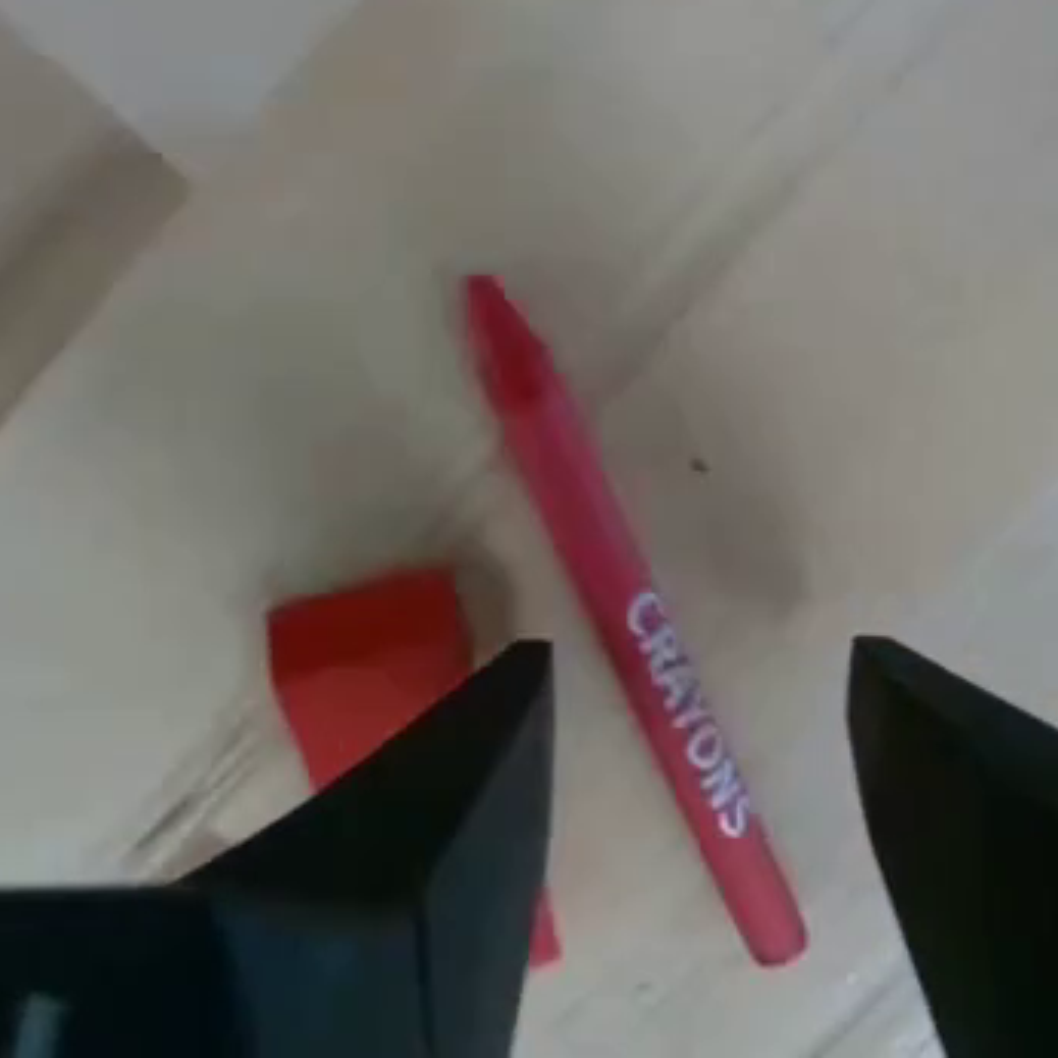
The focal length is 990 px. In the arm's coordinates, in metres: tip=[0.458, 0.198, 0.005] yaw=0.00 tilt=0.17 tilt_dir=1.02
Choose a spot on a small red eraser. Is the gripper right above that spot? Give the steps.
Small red eraser: at (368, 643)
Where the gripper would land: (713, 674)
Offset right in the image ~ -0.037 m
Offset up in the image ~ 0.006 m
Image right, in the arm's axes = (cos(yaw), sin(yaw)) = (cos(0.00), sin(0.00)) = (1.000, 0.000)
Image up, in the arm's axes = (-sin(yaw), cos(yaw)) = (0.000, 1.000)
Move = offset right * image right + offset up * image up = -0.037 * (1.000, 0.000) + 0.006 * (0.000, 1.000) = (-0.037, 0.006) m
Target = tip + move = (0.458, 0.198) + (-0.037, 0.006) = (0.421, 0.204) m
Length of the move = sqrt((-0.037)**2 + 0.006**2) = 0.037 m
Lined up (within 0.02 m)? 0.037 >= 0.02, so no
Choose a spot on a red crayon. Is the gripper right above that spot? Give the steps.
Red crayon: at (551, 451)
Where the gripper would land: (713, 674)
Offset right in the image ~ -0.018 m
Offset up in the image ~ 0.026 m
Image right, in the arm's axes = (cos(yaw), sin(yaw)) = (cos(0.00), sin(0.00)) = (1.000, 0.000)
Image up, in the arm's axes = (-sin(yaw), cos(yaw)) = (0.000, 1.000)
Move = offset right * image right + offset up * image up = -0.018 * (1.000, 0.000) + 0.026 * (0.000, 1.000) = (-0.018, 0.026) m
Target = tip + move = (0.458, 0.198) + (-0.018, 0.026) = (0.440, 0.224) m
Length of the move = sqrt((-0.018)**2 + 0.026**2) = 0.032 m
Lined up (within 0.02 m)? 0.032 >= 0.02, so no
